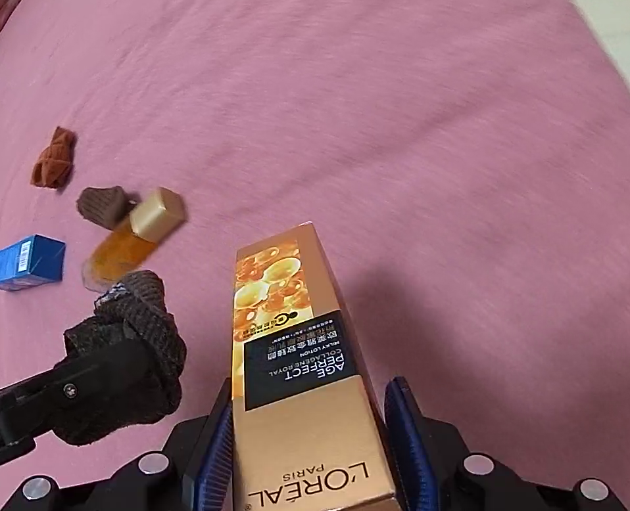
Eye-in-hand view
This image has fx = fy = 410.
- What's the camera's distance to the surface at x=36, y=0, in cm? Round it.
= 79
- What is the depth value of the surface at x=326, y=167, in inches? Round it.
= 10
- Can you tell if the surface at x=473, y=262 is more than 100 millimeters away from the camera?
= yes
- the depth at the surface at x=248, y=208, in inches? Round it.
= 11
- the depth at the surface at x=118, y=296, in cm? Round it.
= 17
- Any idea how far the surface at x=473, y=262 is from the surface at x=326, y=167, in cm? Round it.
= 11
